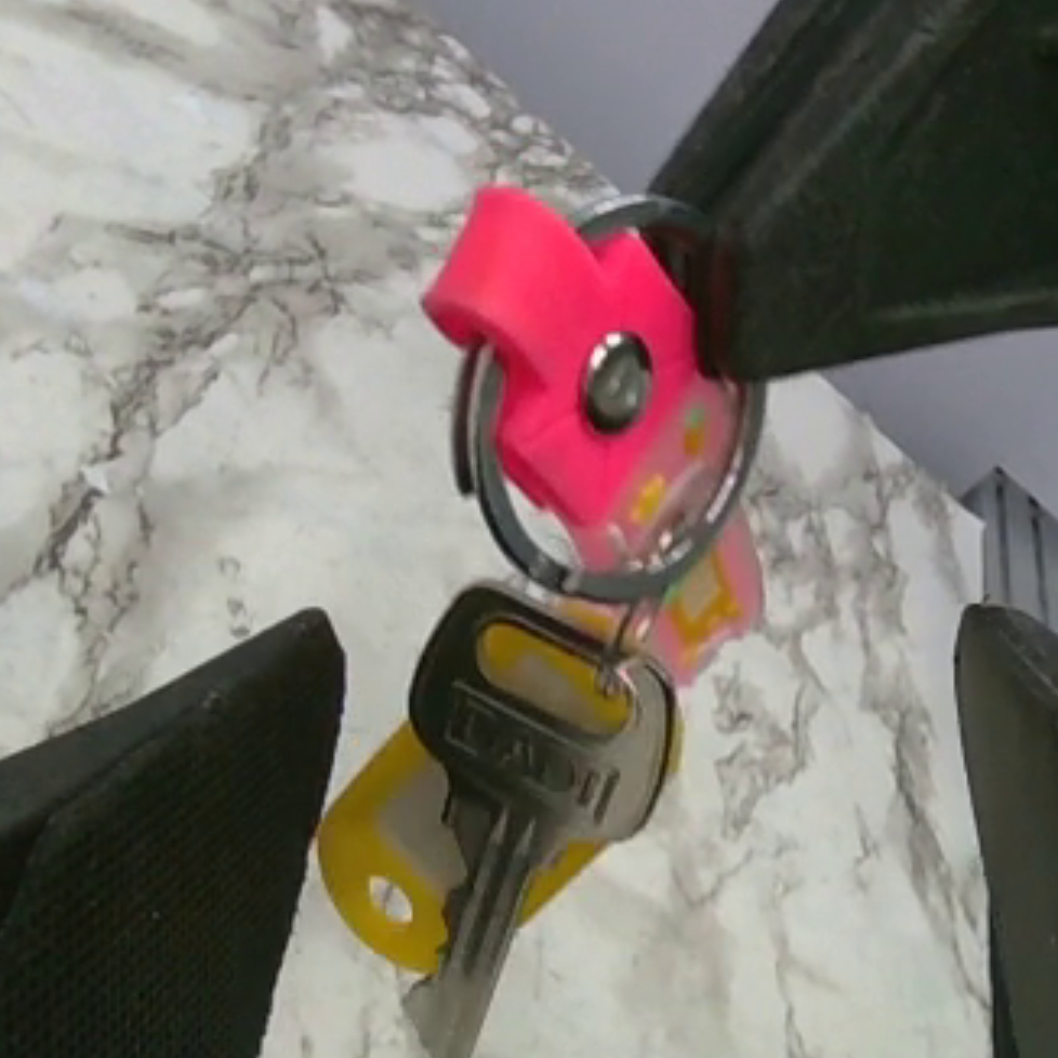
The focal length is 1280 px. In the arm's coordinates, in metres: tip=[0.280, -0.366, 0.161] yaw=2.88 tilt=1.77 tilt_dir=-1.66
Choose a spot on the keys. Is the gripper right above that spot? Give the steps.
Keys: pixel (511, 770)
Spot straight below the gripper: (648, 636)
Offset right in the image ≈ -0.016 m
Offset up in the image ≈ -0.030 m
Image right, in the arm's axes = (cos(yaw), sin(yaw)) = (cos(2.88), sin(2.88)) = (-0.966, 0.259)
Image up, in the arm's axes = (-sin(yaw), cos(yaw)) = (-0.259, -0.966)
Move = offset right · image right + offset up · image up = -0.016 · (-0.966, 0.259) + (-0.030) · (-0.259, -0.966) = (0.023, 0.025) m
New position = tip + move = (0.280, -0.366) + (0.023, 0.025) = (0.303, -0.341) m
Distance to move = √(0.023² + 0.025²) = 0.034 m
Lined up (within 0.02 m)? 0.034 ≥ 0.02, so no
